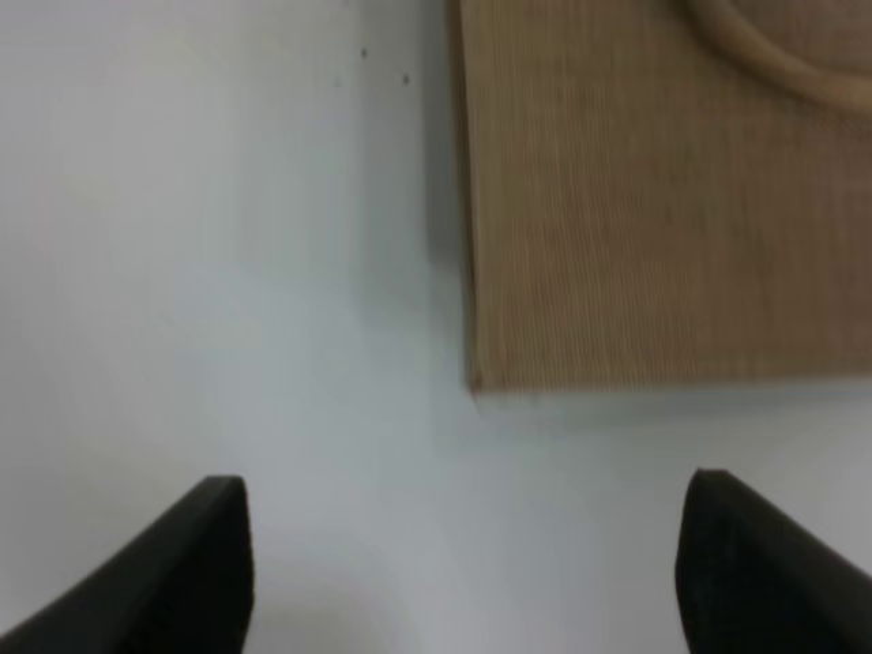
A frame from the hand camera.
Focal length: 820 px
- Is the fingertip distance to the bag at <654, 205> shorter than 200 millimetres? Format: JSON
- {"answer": false}
